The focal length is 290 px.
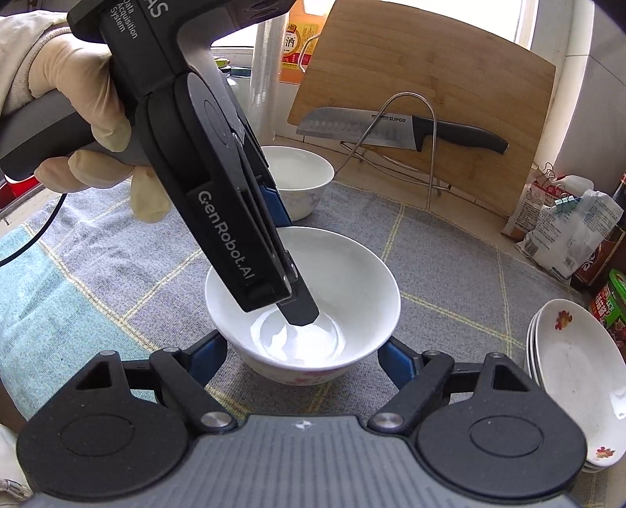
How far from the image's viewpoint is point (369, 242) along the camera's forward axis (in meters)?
0.299

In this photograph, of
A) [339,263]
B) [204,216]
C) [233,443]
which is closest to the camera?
[233,443]

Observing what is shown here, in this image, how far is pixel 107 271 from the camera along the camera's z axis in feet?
0.717

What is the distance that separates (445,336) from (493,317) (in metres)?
0.072

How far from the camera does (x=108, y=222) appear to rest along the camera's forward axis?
263mm

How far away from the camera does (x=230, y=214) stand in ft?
0.283

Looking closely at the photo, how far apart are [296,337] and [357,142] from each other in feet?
0.994

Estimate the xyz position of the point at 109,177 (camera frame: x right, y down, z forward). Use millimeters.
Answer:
(-95, -44, 115)

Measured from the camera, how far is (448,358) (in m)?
0.089

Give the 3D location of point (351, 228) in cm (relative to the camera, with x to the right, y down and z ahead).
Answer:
(5.3, -4.2, 31.1)

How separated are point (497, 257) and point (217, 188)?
36.5 centimetres

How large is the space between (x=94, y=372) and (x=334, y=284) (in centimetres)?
14.1

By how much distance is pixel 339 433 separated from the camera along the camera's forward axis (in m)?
0.053

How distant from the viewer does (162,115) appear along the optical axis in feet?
0.224

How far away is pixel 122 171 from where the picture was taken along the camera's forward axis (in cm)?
11.7

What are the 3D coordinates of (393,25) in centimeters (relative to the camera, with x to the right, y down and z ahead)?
(13.1, -35.1, 29.5)

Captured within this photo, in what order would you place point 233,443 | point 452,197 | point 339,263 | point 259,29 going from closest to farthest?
point 233,443, point 339,263, point 259,29, point 452,197

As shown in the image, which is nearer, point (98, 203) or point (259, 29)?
point (98, 203)

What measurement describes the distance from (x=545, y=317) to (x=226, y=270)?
0.905ft

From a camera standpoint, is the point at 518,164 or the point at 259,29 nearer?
the point at 518,164

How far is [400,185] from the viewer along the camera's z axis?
0.414m

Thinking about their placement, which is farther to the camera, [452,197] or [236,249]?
[452,197]

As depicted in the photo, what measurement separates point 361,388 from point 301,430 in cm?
13.9
